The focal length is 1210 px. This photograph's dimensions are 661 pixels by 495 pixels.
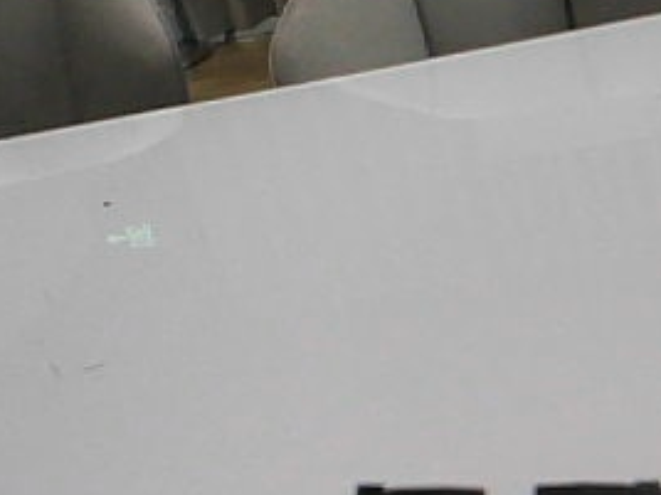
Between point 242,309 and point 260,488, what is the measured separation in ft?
0.516

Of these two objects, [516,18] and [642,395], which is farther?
[516,18]

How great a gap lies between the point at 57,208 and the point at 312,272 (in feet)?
0.817

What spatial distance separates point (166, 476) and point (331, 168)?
11.97 inches

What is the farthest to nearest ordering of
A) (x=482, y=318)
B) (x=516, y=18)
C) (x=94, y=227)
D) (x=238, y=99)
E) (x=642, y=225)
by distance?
(x=516, y=18) → (x=238, y=99) → (x=94, y=227) → (x=642, y=225) → (x=482, y=318)

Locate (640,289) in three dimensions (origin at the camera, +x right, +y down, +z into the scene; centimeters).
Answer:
(13.6, 1.8, 52.2)

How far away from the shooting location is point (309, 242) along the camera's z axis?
2.165 feet

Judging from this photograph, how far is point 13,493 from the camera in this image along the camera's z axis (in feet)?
1.674

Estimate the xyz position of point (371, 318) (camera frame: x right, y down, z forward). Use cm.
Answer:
(1.9, 3.3, 56.3)

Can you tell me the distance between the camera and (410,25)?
3.502ft

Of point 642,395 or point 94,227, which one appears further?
point 94,227

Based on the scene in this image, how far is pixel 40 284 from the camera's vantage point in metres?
0.701

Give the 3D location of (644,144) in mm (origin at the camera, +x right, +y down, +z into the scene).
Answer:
(175, -58, 664)

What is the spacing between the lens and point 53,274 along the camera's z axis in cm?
71.2

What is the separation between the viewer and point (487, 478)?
1.410 ft

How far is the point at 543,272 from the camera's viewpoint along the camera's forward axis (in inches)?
22.05

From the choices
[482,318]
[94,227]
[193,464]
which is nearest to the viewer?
[193,464]

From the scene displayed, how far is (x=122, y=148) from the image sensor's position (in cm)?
89.4

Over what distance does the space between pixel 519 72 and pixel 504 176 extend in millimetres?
182

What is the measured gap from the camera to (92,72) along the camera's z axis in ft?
3.995

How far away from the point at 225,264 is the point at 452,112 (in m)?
0.215

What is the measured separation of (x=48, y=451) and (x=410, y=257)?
19.4cm
